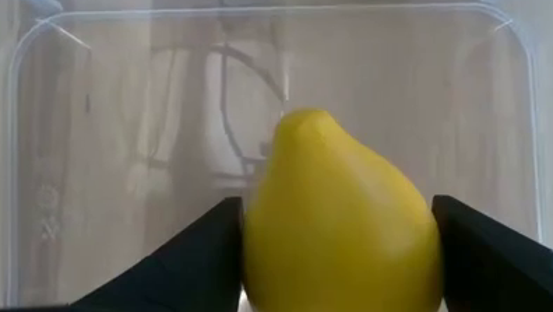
<question>Going by depth from the camera, is the yellow lemon at (x=342, y=258) the nearer one relative to the tupperware at (x=41, y=167)? Write 1 for yes and 0 for no.</question>
<answer>1</answer>
<question>Looking at this photo, what's the depth of the surface at (x=118, y=121)? Roughly is fine. Don't use digits.</question>
<answer>One hundred fifty millimetres</answer>
<question>Compute the depth difference, the surface at (x=76, y=216) minus the surface at (x=154, y=304). Roughly is fine. Don't use digits.</question>
<answer>Eighty-eight millimetres</answer>
<question>Estimate the camera's range to the surface at (x=394, y=284). Roughly is fine. Don't use digits.</question>
<answer>Eighty-four millimetres</answer>
<question>Estimate the camera's range to the surface at (x=320, y=4). Roughly is fine. Don't use digits.</question>
<answer>One hundred fifty millimetres</answer>
<question>distance the tupperware at (x=41, y=167) and the yellow lemon at (x=342, y=258)
Roughly is fine. Don't use digits.</question>
<answer>One hundred twelve millimetres</answer>
<question>How far apart, point to point, are the surface at (x=76, y=216) and the surface at (x=154, y=304)? Roughly is fine. Don't use digits.</question>
<answer>One hundred one millimetres</answer>
